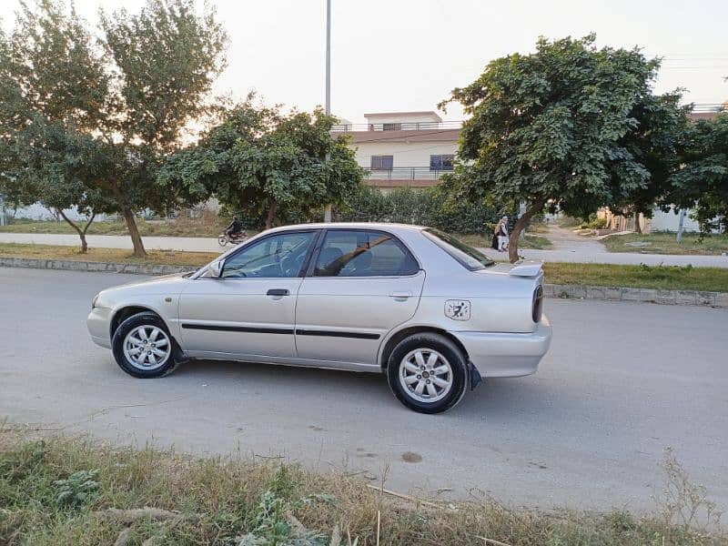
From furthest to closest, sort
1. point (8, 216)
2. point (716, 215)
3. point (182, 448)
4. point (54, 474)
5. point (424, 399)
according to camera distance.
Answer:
point (8, 216), point (716, 215), point (424, 399), point (182, 448), point (54, 474)

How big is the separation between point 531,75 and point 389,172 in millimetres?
25588

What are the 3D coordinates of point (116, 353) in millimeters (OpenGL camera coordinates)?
(-2444, -797, -5117)

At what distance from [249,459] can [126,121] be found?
14.0m

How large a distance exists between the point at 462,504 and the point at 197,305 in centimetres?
312

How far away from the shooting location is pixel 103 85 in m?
14.2

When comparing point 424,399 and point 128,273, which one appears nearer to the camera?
point 424,399

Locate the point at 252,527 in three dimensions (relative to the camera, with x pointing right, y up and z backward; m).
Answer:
(-0.52, -1.18, -2.40)

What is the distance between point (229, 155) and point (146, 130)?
3.10 m

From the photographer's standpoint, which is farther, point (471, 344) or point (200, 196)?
point (200, 196)

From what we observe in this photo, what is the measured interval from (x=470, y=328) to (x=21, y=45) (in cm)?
1572

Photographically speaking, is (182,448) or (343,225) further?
(343,225)

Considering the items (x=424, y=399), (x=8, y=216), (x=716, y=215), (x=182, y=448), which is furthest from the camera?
(x=8, y=216)

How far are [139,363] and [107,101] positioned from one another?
12104 mm

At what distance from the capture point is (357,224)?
4.88m

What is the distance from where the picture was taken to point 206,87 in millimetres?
15117

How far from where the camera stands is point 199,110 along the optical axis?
599 inches

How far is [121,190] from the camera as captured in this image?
15.8 m

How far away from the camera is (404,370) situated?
432cm

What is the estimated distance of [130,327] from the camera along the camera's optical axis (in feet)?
16.7

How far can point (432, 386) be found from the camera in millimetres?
4254

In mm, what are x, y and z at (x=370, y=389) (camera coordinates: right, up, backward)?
(65, -1097, -4891)

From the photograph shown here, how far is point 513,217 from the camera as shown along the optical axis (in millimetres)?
24891
